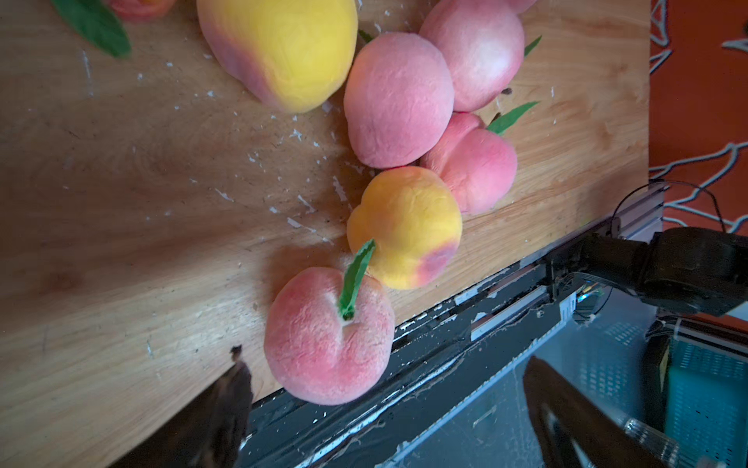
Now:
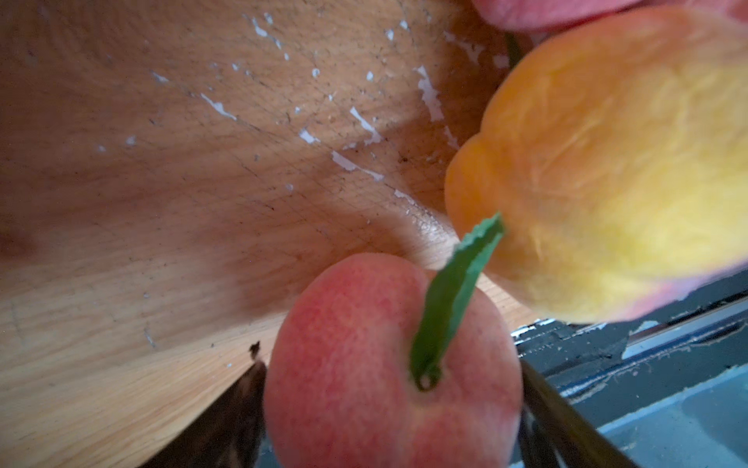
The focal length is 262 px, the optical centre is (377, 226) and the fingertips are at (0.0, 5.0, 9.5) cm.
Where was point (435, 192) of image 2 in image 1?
[344, 238]
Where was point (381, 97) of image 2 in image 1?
[314, 190]
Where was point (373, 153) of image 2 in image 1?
[310, 218]
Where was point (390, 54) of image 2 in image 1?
[318, 170]
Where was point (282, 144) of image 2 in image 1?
[259, 214]
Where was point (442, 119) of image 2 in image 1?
[346, 200]
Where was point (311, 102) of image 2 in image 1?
[276, 192]
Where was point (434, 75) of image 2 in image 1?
[340, 179]
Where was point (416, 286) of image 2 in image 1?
[339, 276]
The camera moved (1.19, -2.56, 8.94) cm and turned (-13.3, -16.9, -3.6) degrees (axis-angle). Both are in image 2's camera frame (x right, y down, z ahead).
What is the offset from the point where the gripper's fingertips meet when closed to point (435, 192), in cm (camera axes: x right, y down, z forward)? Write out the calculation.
Match in image 1: (344, 238)
Lens distortion: small, but non-square pixels can throw off triangulation
Depth by eye ≈ 11.8 cm
Right of the camera = (x − centre x) × depth / focal length = (435 − 377) × 11.8 / 262 = 2.6 cm
Down from the camera = (y − centre y) × depth / focal length = (192 − 226) × 11.8 / 262 = -1.5 cm
From the fingertips = (right, down, depth) − fingertips = (2.6, -1.5, 11.8) − (0.0, 5.0, 9.5) = (2.6, -6.5, 2.3) cm
Would closing now pinch that exact spot? no
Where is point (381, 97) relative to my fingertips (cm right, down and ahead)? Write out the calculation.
Match in image 1: (314, 190)
Lens distortion: small, but non-square pixels can throw off triangulation
Depth by eye ≈ 10.2 cm
Right of the camera ≈ 0.1 cm
Down from the camera ≈ -4.7 cm
From the fingertips = (right, down, depth) − fingertips = (0.1, -4.7, 10.2) − (0.0, 5.0, 9.5) = (0.1, -9.7, 0.7) cm
Would closing now pinch that exact spot? no
